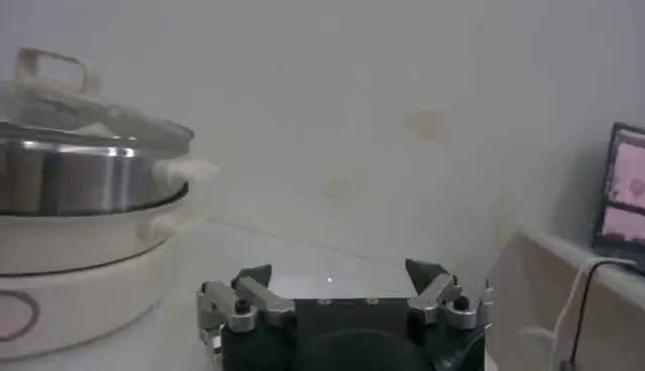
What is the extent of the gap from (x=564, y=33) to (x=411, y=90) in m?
0.328

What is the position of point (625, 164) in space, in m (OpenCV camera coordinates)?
(0.589, -0.050, 0.636)

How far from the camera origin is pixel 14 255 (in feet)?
0.885

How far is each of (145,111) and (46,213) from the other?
47.8 centimetres

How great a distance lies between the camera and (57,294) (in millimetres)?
298

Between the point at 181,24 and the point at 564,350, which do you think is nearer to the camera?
the point at 564,350

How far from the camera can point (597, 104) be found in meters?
0.687

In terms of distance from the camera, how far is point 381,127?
69.4cm

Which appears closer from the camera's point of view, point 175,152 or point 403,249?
point 175,152

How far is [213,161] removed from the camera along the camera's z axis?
706mm

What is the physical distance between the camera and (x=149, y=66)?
66.5 cm

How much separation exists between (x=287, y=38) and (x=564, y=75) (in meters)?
0.578

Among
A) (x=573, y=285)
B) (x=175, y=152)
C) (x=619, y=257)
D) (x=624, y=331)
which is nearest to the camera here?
(x=175, y=152)

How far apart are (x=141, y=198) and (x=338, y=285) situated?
1.177 ft

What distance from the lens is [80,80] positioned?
67.0 centimetres

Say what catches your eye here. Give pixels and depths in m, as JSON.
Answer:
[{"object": "steamer", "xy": [71, 193], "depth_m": 0.274}]

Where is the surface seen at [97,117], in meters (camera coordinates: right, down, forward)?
(-0.276, -0.088, 0.393)

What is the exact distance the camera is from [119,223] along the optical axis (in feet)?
1.025
